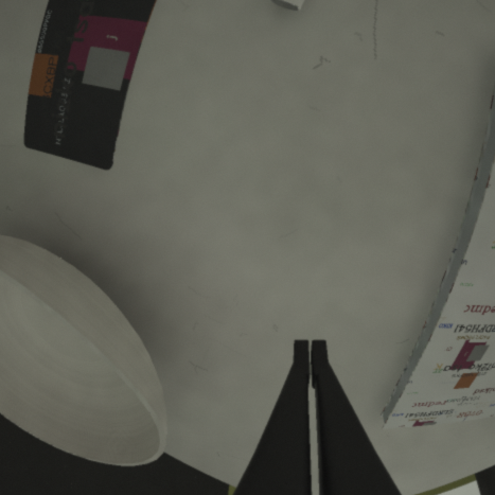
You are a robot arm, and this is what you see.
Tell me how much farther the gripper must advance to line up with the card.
About 3.3 cm
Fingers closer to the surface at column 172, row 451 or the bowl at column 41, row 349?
The bowl
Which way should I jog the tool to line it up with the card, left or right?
Left
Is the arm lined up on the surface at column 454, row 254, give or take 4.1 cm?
No
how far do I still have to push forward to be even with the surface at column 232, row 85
About 3.5 cm
